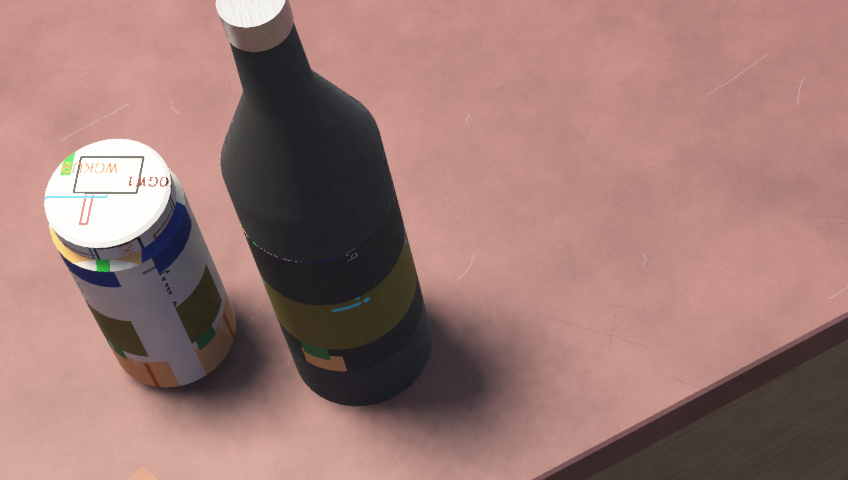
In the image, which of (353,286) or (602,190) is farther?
(602,190)

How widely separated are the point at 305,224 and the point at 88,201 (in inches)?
5.03

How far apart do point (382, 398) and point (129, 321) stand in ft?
0.47

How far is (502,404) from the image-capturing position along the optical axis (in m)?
1.08

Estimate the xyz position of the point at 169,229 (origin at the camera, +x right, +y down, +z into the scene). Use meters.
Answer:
(-0.125, -0.005, 1.009)

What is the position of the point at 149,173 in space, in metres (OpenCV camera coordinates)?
(-0.135, -0.033, 1.007)

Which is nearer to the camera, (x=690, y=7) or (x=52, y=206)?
(x=52, y=206)

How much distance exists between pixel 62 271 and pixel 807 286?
1.360 ft

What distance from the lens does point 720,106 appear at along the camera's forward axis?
116.3cm

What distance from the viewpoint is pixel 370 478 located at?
42.12 inches

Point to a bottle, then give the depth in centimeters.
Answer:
(320, 215), 93.5 centimeters

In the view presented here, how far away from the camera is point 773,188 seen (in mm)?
1130

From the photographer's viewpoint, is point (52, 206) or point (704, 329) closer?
point (52, 206)

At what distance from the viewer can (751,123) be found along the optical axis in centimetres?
115.5

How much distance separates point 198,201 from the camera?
46.30 inches

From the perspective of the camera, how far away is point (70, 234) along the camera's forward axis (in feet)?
3.26

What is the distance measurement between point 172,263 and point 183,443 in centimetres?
12.2

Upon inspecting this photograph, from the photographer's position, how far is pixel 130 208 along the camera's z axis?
998mm
